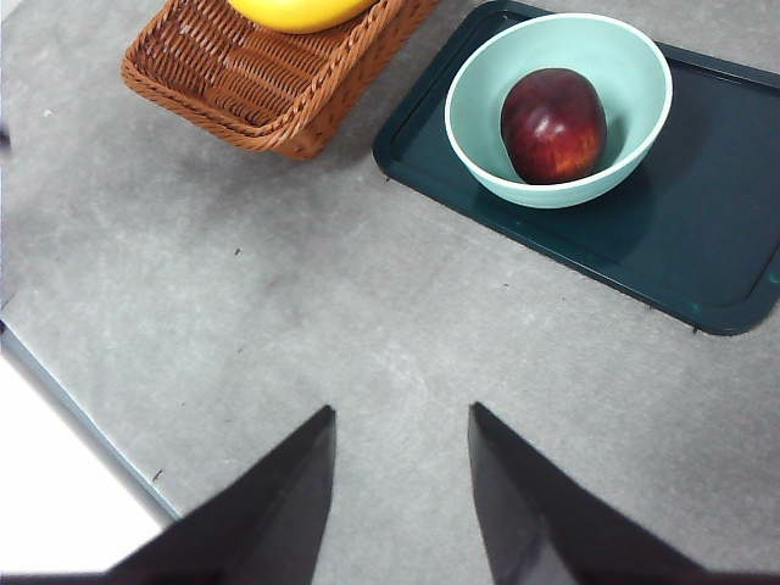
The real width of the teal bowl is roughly 0.121 m.
